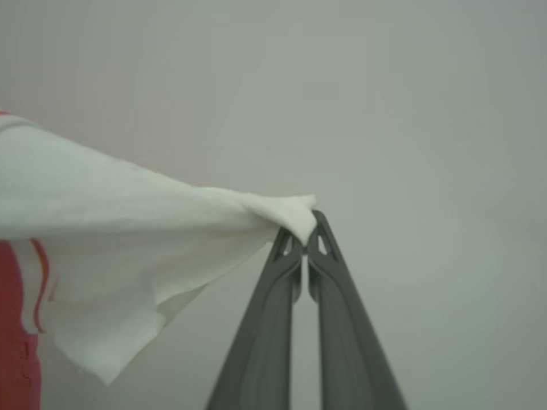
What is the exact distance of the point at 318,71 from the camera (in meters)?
0.311

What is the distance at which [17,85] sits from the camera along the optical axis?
29.8cm

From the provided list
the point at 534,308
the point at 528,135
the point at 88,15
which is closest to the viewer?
the point at 88,15

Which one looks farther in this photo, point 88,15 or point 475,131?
point 475,131

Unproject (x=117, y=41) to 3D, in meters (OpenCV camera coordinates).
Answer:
(-0.159, -0.168, 0.292)

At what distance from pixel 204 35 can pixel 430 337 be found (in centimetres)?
49.2

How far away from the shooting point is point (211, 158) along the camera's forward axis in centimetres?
32.1

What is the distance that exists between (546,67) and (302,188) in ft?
1.151

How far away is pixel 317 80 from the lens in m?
0.311

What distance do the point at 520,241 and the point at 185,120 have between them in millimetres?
469

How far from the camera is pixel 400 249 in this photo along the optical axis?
0.354 m

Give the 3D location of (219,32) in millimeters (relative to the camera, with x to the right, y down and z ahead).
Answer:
(-56, -181, 293)

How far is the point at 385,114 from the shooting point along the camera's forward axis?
320 mm

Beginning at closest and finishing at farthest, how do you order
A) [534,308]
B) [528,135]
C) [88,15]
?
1. [88,15]
2. [528,135]
3. [534,308]

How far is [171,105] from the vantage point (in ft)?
1.007

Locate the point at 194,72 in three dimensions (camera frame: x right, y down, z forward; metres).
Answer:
(-0.084, -0.140, 0.300)

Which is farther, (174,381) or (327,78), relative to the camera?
(174,381)

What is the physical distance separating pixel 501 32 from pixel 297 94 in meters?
0.274

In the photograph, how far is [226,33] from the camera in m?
0.294

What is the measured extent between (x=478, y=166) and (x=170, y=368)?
48.6 centimetres

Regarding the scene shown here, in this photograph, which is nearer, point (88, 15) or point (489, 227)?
point (88, 15)

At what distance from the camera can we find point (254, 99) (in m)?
0.308

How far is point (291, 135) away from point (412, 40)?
0.195 meters
